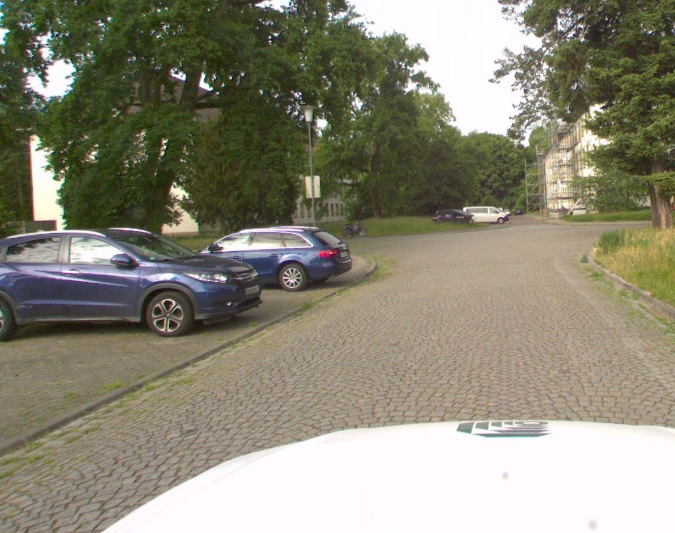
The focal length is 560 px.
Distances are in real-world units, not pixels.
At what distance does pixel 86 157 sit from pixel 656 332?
29221 mm

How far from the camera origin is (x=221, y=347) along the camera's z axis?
8289 mm

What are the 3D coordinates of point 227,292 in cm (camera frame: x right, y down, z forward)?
(-149, 36, 918)

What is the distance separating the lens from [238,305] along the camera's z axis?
9.44 metres

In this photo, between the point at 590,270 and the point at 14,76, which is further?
the point at 14,76

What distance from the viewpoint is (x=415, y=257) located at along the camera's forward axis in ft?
67.9

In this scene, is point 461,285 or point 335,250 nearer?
point 461,285

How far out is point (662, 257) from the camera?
10.2m

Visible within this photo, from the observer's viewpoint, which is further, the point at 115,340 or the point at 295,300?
the point at 295,300

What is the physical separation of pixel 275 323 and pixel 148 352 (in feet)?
6.84

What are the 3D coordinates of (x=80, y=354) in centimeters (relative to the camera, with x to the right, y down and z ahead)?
(-313, 108, 866)

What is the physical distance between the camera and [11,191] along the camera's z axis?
6800 cm

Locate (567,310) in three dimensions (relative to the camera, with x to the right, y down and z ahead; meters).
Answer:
(3.43, 0.69, 7.89)

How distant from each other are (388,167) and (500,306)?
55.3 m

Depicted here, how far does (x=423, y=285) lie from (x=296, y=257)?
3.01 meters

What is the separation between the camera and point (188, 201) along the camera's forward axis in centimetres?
5164

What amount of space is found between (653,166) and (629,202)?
28.2 m

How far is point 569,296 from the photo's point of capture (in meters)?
8.86

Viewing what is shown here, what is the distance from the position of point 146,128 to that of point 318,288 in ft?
58.4

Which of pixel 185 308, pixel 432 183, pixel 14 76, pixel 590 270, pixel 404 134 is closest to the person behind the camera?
pixel 185 308

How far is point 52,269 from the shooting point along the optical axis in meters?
9.64

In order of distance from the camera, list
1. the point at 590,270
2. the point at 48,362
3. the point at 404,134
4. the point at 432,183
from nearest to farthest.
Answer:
the point at 48,362
the point at 590,270
the point at 404,134
the point at 432,183

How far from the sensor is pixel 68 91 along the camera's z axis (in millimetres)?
34008
